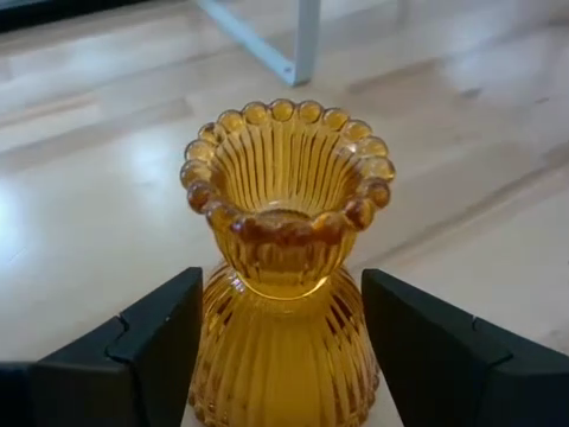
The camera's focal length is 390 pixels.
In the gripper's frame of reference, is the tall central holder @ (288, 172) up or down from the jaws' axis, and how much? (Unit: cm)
It's 2.8 centimeters up.
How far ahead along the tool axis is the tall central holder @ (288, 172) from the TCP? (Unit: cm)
1.8 centimeters along the approach axis.
